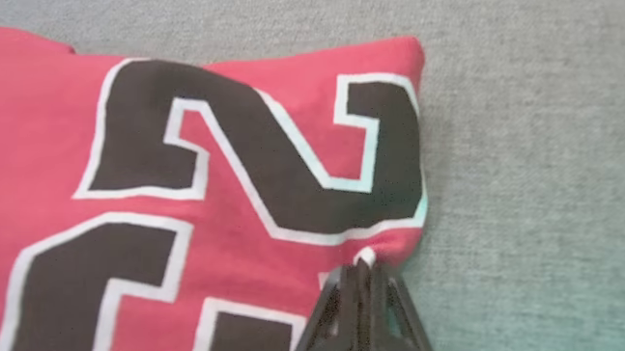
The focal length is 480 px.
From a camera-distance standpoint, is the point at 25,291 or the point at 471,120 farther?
the point at 471,120

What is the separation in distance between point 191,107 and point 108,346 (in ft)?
0.175

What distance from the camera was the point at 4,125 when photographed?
12.1cm

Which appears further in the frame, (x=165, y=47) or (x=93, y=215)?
(x=165, y=47)

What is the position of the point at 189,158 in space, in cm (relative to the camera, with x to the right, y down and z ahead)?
(-2.6, -0.3, 10.5)

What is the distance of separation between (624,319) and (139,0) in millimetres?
216

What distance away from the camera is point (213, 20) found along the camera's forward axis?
0.189 meters

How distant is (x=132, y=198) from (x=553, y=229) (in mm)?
88

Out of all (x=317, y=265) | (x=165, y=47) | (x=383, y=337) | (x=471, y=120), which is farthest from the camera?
(x=165, y=47)

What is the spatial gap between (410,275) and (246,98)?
0.052 m

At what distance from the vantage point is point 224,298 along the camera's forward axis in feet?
0.291

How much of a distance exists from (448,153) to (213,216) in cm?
5.9

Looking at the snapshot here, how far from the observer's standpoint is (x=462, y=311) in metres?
0.091

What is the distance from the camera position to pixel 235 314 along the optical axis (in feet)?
0.286

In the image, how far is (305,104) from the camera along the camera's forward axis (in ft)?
0.346

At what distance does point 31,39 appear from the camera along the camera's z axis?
0.535ft

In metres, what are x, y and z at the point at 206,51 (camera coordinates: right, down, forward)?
(-0.036, -0.042, 0.175)

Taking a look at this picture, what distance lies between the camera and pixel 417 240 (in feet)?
0.331

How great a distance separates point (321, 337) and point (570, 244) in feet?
0.184

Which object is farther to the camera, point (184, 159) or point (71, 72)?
point (71, 72)

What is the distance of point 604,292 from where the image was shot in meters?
0.086

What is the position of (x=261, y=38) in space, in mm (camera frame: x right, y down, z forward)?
(-17, -46, 172)

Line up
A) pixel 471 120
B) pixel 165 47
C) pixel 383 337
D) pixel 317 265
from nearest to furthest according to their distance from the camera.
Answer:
pixel 383 337
pixel 317 265
pixel 471 120
pixel 165 47
